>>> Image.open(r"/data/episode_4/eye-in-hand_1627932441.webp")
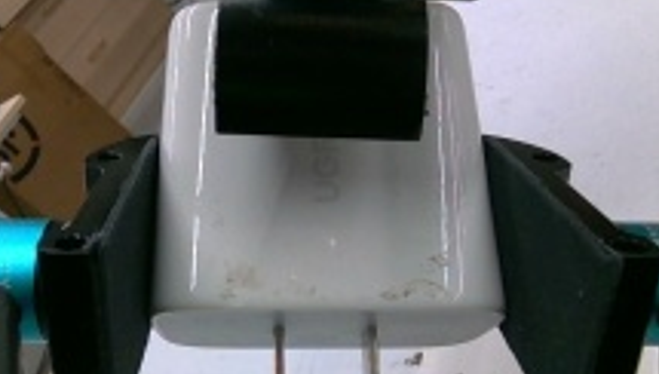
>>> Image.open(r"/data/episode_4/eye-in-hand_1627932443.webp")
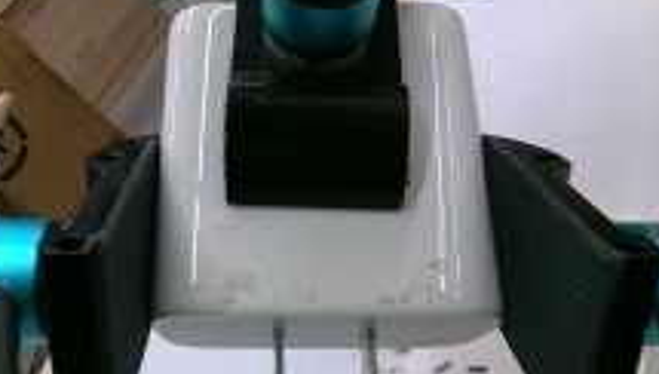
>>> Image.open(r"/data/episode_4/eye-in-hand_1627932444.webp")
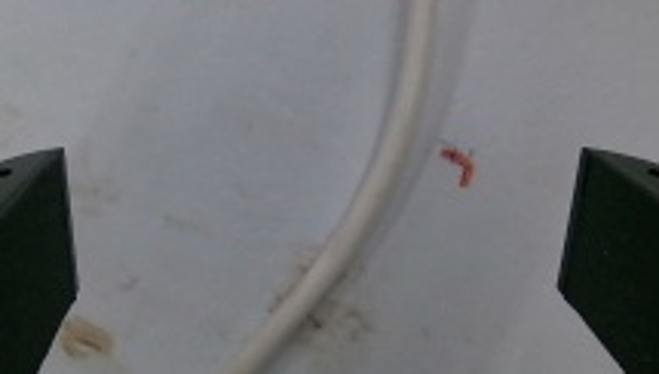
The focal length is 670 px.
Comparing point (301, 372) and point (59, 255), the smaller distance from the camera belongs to point (59, 255).
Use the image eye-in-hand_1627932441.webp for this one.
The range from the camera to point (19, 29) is 8 feet.
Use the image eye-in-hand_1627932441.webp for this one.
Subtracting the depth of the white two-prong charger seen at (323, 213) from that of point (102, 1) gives 9 feet.
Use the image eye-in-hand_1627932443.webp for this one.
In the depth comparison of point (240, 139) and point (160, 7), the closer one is point (240, 139).
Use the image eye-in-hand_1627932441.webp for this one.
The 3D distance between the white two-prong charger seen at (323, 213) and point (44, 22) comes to 9 feet.
